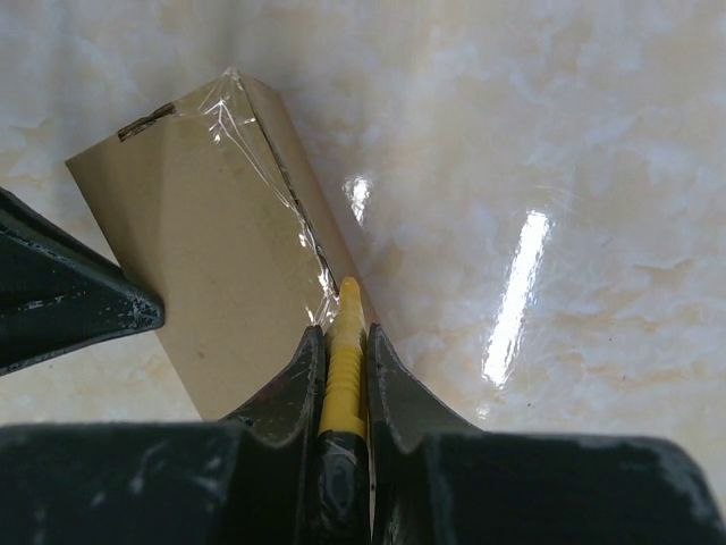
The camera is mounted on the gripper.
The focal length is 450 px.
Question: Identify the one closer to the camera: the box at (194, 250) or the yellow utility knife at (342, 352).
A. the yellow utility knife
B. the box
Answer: A. the yellow utility knife

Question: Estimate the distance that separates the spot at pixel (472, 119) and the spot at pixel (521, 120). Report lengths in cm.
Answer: 2.3 cm

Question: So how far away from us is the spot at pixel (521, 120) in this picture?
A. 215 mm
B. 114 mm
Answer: A. 215 mm

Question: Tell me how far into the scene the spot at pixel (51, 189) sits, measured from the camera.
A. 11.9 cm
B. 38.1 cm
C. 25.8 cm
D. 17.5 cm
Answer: C. 25.8 cm

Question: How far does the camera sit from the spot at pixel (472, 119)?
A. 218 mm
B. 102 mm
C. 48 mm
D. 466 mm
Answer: A. 218 mm

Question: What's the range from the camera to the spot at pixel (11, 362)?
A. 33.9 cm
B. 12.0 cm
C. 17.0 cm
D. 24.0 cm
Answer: C. 17.0 cm

